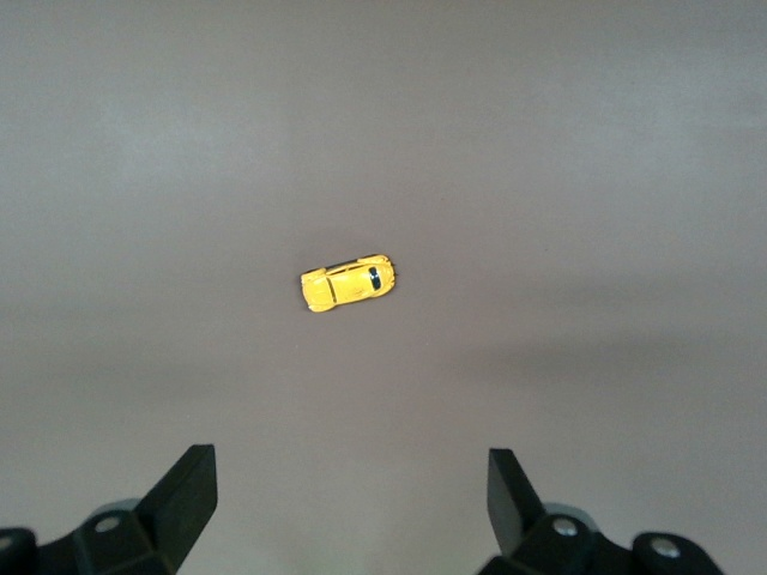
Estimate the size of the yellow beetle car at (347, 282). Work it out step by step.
True span ≈ 10.5 cm
Endpoints: (303, 294), (394, 271)
Span in pixels = √((394 − 303)² + (294 − 271)²) = 94 px
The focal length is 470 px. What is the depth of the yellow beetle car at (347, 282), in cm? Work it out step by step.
Distance = focal length × true span / span in pixels = 470 × 10.5 / 94 = 52.5 cm
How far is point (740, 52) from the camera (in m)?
0.484
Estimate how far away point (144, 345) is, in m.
0.567
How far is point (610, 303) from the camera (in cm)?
54.2
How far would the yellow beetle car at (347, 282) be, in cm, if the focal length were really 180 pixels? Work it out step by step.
Distance = focal length × true span / span in pixels = 180 × 10.5 / 94 = 20.1 cm
